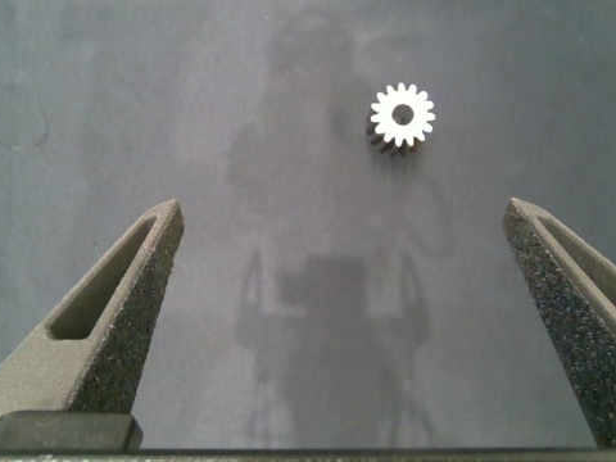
Query: gripper aperture needed for the small silver fine-toothed smaller gear at (399, 119)? No need to be exact.
Result: Approximately 0.04 metres
